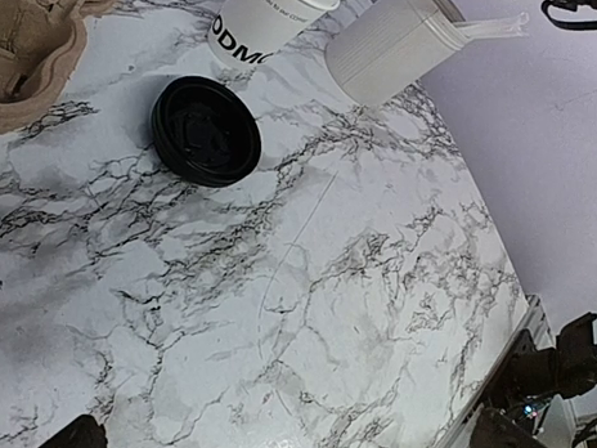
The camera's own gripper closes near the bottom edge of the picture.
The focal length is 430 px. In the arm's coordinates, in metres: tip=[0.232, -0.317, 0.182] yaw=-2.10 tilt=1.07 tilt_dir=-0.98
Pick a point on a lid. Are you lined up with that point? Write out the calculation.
Lid: at (205, 130)
Where the gripper would land, going straight down: (101, 424)
Error right in the picture ≈ 0.048 m
Error up in the picture ≈ 0.221 m
Picture right, in the arm's axes = (cos(yaw), sin(yaw)) = (cos(-2.10), sin(-2.10)) = (-0.505, -0.863)
Picture up, in the arm's axes = (-sin(yaw), cos(yaw)) = (0.863, -0.505)
Move = error right · picture right + error up · picture up = 0.048 · (-0.505, -0.863) + 0.221 · (0.863, -0.505) = (0.166, -0.153) m
Target = tip + move = (0.232, -0.317) + (0.166, -0.153) = (0.398, -0.470) m
Distance to move = √(0.166² + (-0.153)²) = 0.226 m
Lined up (within 0.02 m)? 0.226 ≥ 0.02, so no
